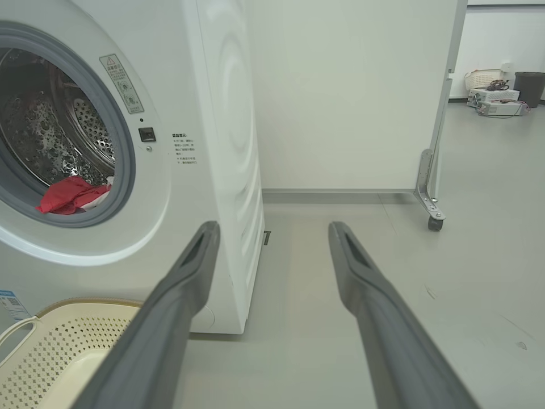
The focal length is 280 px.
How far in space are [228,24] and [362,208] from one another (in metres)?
0.829

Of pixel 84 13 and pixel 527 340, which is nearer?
pixel 84 13

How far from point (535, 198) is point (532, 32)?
7.028ft

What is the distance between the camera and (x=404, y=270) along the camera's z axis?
80.2 centimetres

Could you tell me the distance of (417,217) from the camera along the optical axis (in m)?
1.039

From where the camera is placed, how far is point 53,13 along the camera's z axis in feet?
1.077

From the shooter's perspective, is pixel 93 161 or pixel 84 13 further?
pixel 93 161

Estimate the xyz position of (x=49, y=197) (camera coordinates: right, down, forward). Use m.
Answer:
(-0.424, -0.013, 0.507)

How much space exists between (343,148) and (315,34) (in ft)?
1.223

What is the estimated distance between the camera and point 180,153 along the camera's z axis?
15.60 inches

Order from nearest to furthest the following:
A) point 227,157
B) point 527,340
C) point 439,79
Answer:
point 227,157, point 527,340, point 439,79

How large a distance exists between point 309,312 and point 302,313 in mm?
17

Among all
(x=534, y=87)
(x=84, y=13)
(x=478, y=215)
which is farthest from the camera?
(x=534, y=87)

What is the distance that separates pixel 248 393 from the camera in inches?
20.30

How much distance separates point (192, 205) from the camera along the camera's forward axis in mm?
438

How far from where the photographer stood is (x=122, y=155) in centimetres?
41.8

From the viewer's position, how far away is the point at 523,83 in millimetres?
2342

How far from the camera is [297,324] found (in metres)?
0.653

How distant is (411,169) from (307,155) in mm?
373

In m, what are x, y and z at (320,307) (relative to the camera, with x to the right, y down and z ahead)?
(0.119, 0.255, 0.694)

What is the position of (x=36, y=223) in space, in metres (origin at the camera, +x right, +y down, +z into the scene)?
(-0.446, 0.036, 0.502)

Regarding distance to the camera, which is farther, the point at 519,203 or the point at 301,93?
the point at 519,203

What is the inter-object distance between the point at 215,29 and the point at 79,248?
46.7 cm
